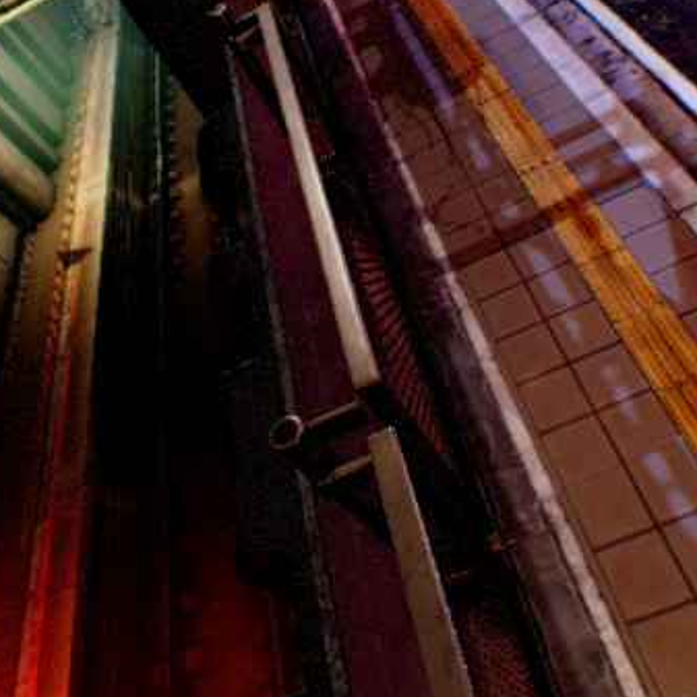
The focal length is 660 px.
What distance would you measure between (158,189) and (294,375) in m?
18.9

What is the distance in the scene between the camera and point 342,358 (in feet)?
10.8

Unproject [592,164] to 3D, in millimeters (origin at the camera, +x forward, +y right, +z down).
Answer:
(4597, 1759, -1340)

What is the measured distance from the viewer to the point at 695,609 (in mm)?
3052

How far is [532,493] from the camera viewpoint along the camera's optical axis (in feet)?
11.8

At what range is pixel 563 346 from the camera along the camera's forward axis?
3.97m

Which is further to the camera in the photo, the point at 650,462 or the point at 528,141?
the point at 528,141

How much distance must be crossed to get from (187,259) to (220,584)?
897cm

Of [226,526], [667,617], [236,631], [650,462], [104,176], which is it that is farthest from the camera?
[104,176]

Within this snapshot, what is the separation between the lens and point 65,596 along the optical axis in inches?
485

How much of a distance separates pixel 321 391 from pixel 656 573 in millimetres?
1793

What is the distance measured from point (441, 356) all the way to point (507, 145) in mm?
1940

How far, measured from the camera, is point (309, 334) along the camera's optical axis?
11.4 ft

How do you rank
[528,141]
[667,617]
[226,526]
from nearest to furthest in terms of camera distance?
1. [667,617]
2. [528,141]
3. [226,526]

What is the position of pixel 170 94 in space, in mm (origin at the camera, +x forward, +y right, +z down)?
(23569, -6467, -9380)

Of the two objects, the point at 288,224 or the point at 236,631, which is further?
the point at 236,631

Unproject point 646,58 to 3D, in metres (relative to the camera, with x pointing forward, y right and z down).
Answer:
(5.21, 2.48, -2.42)

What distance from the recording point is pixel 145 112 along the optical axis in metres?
24.0

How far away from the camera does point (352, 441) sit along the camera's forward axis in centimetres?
303

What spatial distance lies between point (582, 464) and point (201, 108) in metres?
13.7

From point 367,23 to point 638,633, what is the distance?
6.21 metres

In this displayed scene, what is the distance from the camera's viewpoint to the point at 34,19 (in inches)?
982
